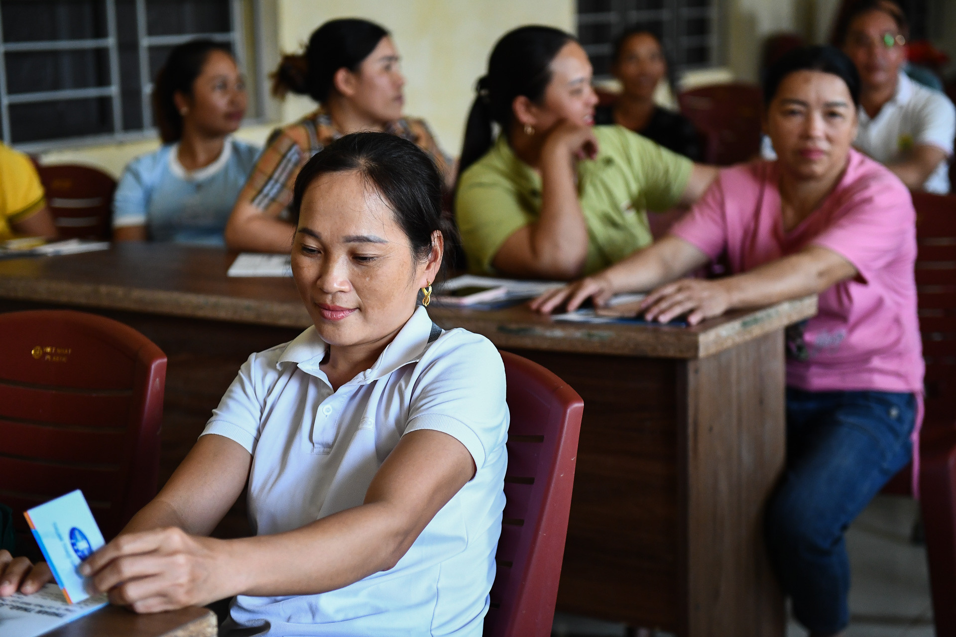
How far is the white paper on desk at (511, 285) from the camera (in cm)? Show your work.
Edge pixels: (441, 282), (556, 288)
Physical size ≈ 24.9 cm
Size in the image = √((556 − 441)² + (288 − 282)²) = 115 px
Focal length ≈ 1010 px
Distance from the camera = focal length × physical size / size in the image = 1010 × 24.9 / 115 = 218.7 cm
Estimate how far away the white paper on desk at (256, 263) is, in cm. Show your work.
Edge pixels: (227, 272), (292, 272)
Physical size ≈ 15.7 cm
Size in the image = 292 − 227 = 65 px
Distance from the camera = focal length × physical size / size in the image = 1010 × 15.7 / 65 = 244.0 cm
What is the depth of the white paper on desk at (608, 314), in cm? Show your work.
Edge pixels: (551, 315), (639, 307)
Physical size ≈ 16.3 cm
Size in the image = √((639 − 551)² + (315 − 307)²) = 88 px
Distance from the camera = focal length × physical size / size in the image = 1010 × 16.3 / 88 = 187.1 cm
